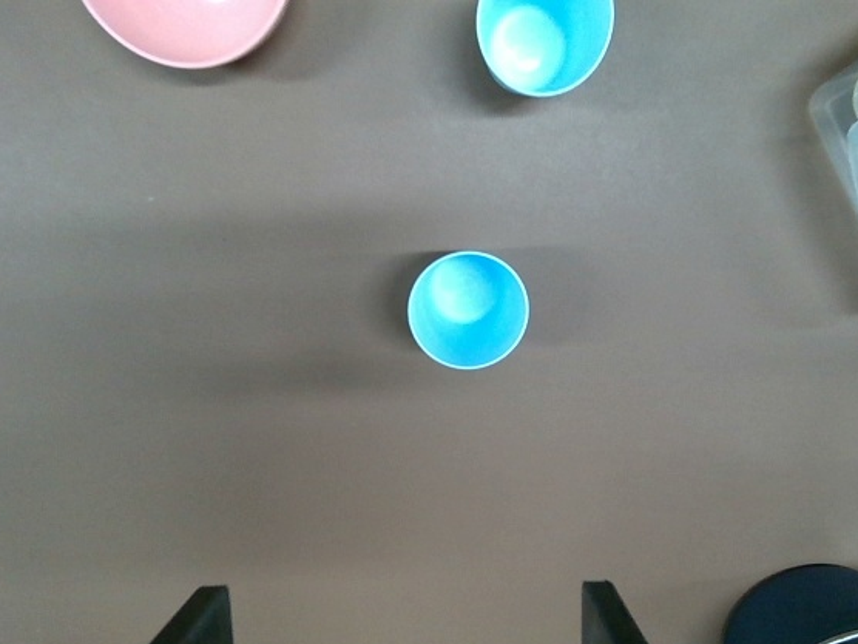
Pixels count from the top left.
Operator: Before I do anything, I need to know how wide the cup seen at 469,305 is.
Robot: 0.084 m
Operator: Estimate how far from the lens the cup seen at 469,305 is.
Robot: Roughly 0.450 m.
